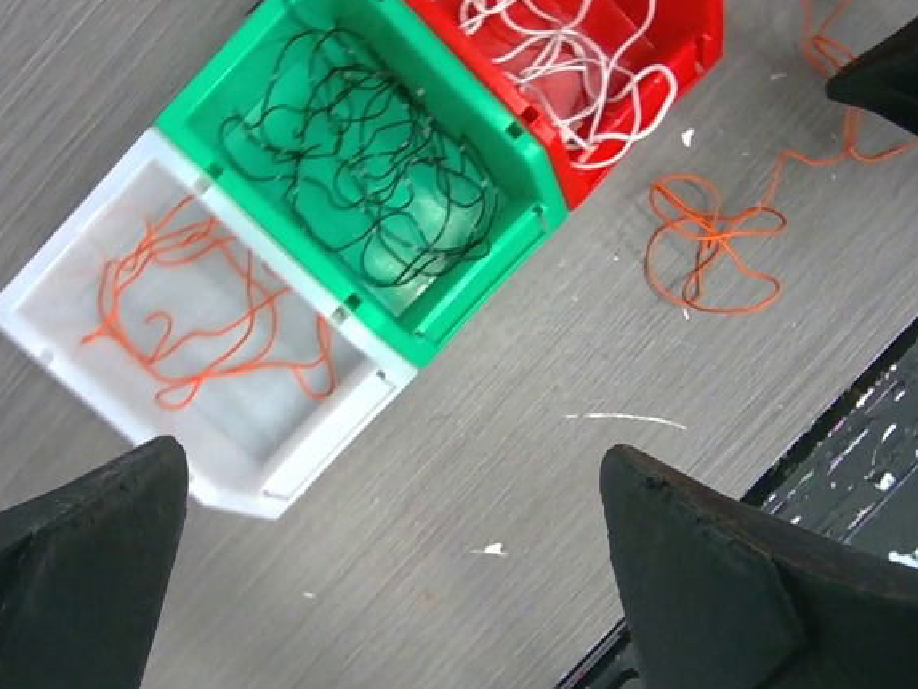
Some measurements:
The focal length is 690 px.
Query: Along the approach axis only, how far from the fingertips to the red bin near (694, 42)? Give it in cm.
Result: about 27.8 centimeters
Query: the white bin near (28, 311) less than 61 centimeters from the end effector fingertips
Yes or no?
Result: yes
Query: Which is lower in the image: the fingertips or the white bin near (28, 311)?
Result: the fingertips
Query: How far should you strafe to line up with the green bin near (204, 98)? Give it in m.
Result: left 0.088 meters
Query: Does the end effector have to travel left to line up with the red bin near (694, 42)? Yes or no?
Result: no
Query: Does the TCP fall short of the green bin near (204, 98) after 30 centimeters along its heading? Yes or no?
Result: no
